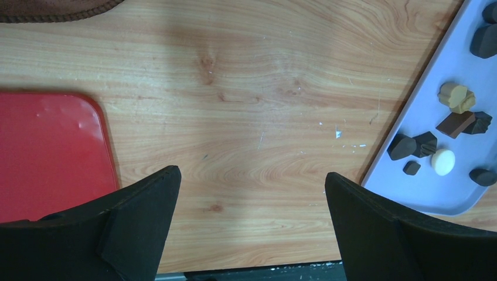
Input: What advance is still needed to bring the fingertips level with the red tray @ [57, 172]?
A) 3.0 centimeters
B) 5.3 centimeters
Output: B
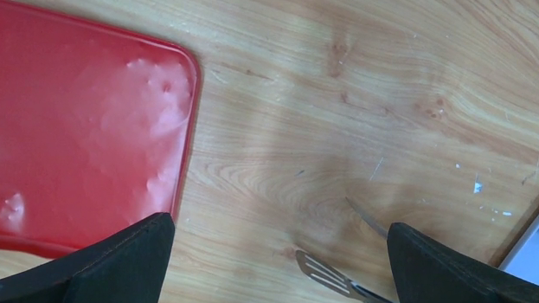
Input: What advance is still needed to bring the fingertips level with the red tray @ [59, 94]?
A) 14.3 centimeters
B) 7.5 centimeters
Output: A
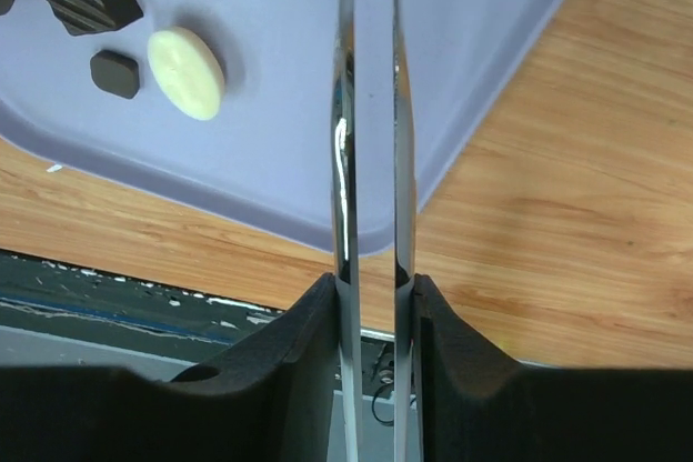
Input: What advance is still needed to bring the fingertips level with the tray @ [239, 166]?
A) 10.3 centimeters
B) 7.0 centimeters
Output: A
